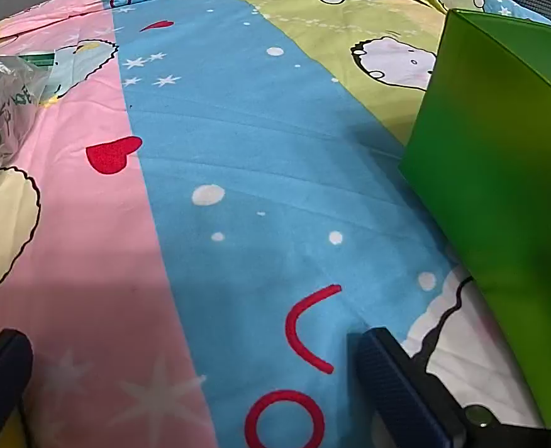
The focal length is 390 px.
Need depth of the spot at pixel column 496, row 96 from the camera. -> ~9.6 cm
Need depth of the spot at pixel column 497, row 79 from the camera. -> ~9.4 cm
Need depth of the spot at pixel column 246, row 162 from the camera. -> ~16.3 cm
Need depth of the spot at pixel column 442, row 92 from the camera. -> ~11.7 cm
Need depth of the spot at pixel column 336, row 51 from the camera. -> ~24.0 cm
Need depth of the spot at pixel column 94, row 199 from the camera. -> ~14.7 cm
